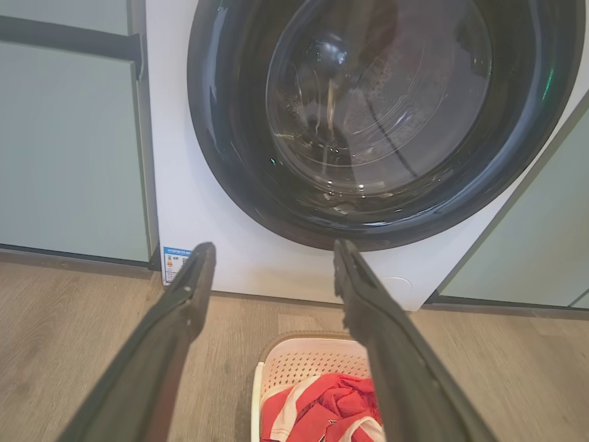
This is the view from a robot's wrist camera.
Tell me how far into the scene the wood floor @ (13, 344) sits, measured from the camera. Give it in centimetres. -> About 51.6 centimeters
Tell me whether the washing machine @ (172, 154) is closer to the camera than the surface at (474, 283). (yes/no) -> Yes
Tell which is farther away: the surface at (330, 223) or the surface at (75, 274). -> The surface at (75, 274)
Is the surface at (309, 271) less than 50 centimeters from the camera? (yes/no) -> No
